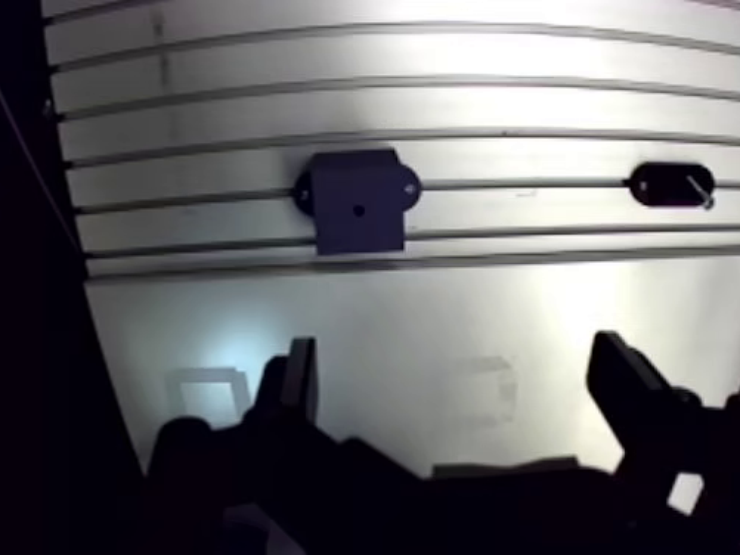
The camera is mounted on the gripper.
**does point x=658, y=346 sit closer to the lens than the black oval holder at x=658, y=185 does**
no

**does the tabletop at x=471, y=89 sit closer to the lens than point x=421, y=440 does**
yes

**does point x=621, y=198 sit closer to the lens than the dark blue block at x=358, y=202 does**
no

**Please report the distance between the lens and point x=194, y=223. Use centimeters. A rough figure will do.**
54 centimeters

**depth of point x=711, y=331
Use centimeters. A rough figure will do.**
59 centimeters

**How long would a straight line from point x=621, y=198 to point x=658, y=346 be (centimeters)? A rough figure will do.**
20 centimeters

